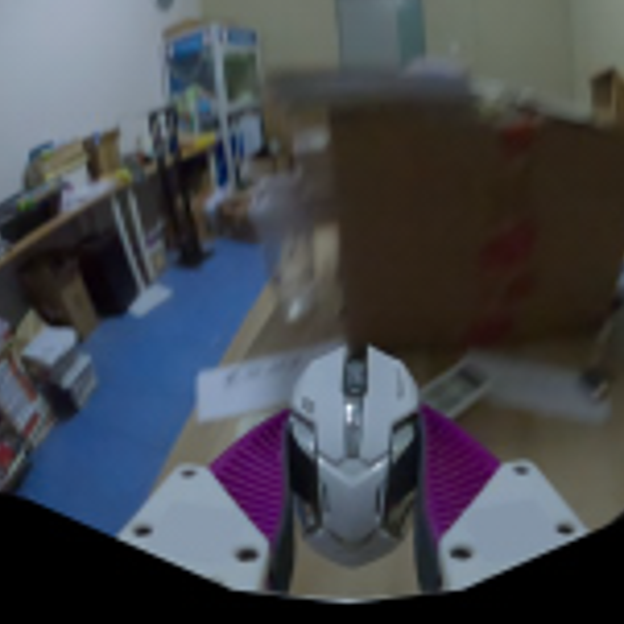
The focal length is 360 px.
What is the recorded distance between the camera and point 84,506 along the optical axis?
39.13 inches

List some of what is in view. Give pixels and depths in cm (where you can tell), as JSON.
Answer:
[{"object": "blue floor mat", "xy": [142, 332], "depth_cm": 192.1}, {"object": "window", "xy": [378, 2]}]

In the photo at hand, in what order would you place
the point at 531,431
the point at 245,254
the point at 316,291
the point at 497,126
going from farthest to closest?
the point at 245,254
the point at 316,291
the point at 531,431
the point at 497,126

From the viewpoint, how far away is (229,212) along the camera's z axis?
2717 mm

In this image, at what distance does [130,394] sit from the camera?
1511 mm

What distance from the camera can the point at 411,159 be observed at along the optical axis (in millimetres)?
332

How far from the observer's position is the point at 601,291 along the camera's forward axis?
1.293 feet

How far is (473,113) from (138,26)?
345.4cm

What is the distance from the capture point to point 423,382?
0.436 m

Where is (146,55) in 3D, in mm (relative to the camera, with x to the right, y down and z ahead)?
(-1608, -2264, 2413)

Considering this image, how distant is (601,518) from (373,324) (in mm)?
373

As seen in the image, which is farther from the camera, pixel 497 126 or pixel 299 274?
pixel 299 274

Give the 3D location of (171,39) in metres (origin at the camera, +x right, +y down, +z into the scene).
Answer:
(-1.444, -2.527, 2.507)

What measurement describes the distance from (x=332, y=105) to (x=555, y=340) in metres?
0.444

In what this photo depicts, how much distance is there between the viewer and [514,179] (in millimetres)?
324

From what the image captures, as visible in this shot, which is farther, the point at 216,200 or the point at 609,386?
the point at 216,200

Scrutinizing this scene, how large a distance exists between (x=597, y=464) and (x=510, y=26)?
12.617 ft

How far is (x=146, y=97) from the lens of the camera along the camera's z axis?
101.91 inches
